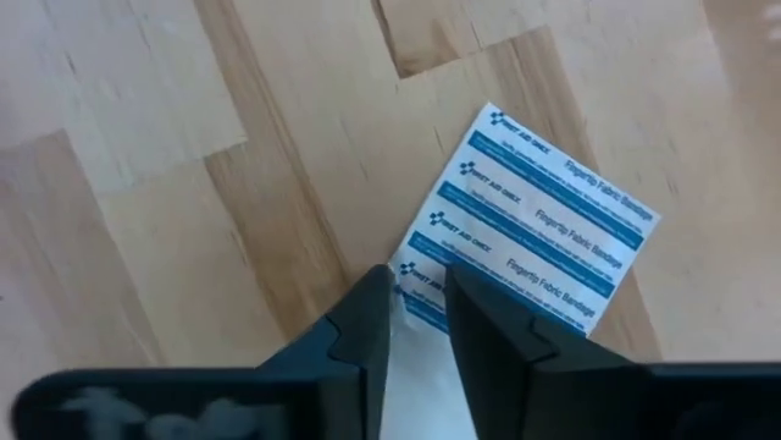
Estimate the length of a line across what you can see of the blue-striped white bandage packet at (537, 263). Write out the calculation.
Physical size ~ 5.9 cm
Endpoints: (428, 195), (605, 306)
Apparent size = sqrt((605 - 428)**2 + (306 - 195)**2) = 209 px
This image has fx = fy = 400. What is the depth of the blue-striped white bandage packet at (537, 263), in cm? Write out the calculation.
Distance = focal length * physical size / apparent size = 400 * 5.9 / 209 = 11.3 cm
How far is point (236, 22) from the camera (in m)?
0.10
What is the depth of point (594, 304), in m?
0.11
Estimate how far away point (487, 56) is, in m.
0.10
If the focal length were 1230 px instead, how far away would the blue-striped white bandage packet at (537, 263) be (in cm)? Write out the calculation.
Distance = focal length * physical size / apparent size = 1230 * 5.9 / 209 = 34.7 cm
